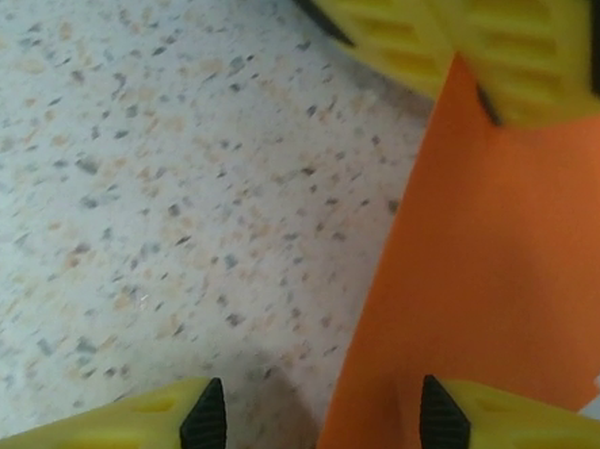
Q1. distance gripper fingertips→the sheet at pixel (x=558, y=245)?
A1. 7.5 centimetres

